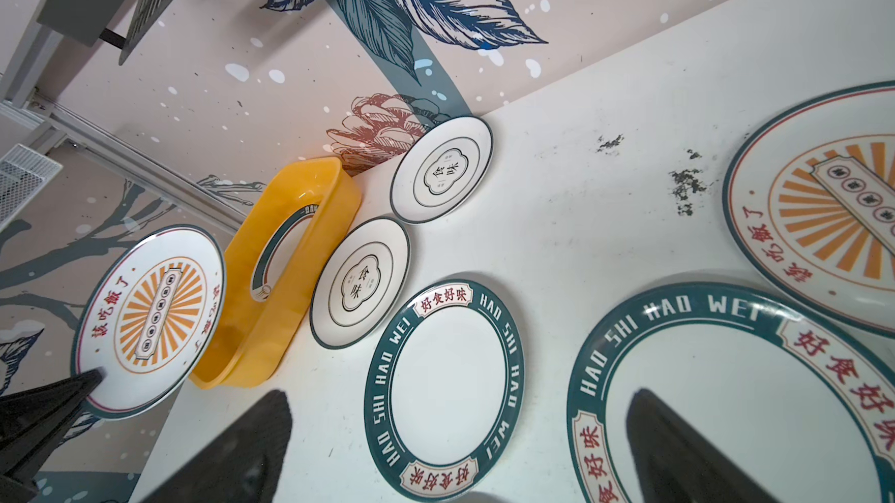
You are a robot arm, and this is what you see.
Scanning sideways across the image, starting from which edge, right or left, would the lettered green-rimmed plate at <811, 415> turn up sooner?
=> right
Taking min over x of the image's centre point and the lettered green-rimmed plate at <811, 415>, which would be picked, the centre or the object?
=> the centre
